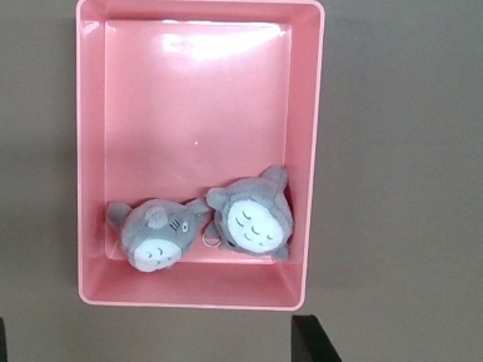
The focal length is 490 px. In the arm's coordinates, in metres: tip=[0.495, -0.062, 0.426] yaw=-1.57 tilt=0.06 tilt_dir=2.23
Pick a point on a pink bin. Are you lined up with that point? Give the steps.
Pink bin: at (198, 89)
Going straight down, the gripper lands at: (183, 144)
Gap right in the image ≈ 0.018 m
Gap up in the image ≈ 0.066 m
Image right, in the arm's axes = (cos(yaw), sin(yaw)) = (cos(-1.57), sin(-1.57)) = (0.001, -1.000)
Image up, in the arm's axes = (-sin(yaw), cos(yaw)) = (1.000, 0.001)
Move = gap right · image right + gap up · image up = 0.018 · (0.001, -1.000) + 0.066 · (1.000, 0.001) = (0.066, -0.018) m
New position = tip + move = (0.495, -0.062) + (0.066, -0.018) = (0.561, -0.080) m
Length of the move = √(0.066² + (-0.018)²) = 0.068 m
Lined up (within 0.02 m)? 0.068 ≥ 0.02, so no
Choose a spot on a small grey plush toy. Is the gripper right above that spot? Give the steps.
Small grey plush toy: at (254, 224)
Going straight down, the gripper lands at: (183, 144)
Gap right in the image ≈ 0.079 m
Gap up in the image ≈ -0.079 m
Image right, in the arm's axes = (cos(yaw), sin(yaw)) = (cos(-1.57), sin(-1.57)) = (0.001, -1.000)
Image up, in the arm's axes = (-sin(yaw), cos(yaw)) = (1.000, 0.001)
Move = gap right · image right + gap up · image up = 0.079 · (0.001, -1.000) + (-0.079) · (1.000, 0.001) = (-0.079, -0.079) m
New position = tip + move = (0.495, -0.062) + (-0.079, -0.079) = (0.416, -0.141) m
Length of the move = √((-0.079)² + (-0.079)²) = 0.112 m
Lined up (within 0.02 m)? 0.112 ≥ 0.02, so no
